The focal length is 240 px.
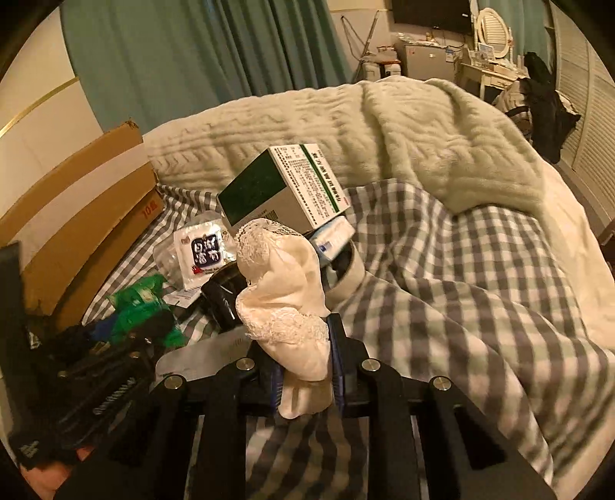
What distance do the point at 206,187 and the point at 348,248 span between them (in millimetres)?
221

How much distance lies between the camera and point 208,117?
0.289m

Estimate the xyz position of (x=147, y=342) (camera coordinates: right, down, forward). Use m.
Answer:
(-0.102, 0.054, 0.119)

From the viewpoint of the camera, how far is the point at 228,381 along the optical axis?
6.8 cm

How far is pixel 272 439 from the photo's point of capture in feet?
0.386

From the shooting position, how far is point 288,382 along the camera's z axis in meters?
0.089

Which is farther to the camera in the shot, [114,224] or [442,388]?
[114,224]

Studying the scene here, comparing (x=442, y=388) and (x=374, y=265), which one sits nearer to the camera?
(x=442, y=388)

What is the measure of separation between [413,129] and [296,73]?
2049 millimetres

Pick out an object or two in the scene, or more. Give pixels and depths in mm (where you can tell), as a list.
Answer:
- checked bedsheet (461, 269): 165 mm
- cream lace cloth (281, 292)
- cardboard box (77, 215)

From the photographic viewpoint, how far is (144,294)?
15.0 cm

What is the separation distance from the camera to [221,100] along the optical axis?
1413 mm

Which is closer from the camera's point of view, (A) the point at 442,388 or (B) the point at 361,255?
(A) the point at 442,388

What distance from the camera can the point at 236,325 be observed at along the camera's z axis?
0.190 meters

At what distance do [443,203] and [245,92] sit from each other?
2.219m

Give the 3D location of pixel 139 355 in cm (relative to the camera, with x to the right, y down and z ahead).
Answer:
(-9.7, 5.7, 10.3)

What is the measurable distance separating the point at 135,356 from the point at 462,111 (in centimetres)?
36.9

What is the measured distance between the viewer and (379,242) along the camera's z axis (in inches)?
8.82
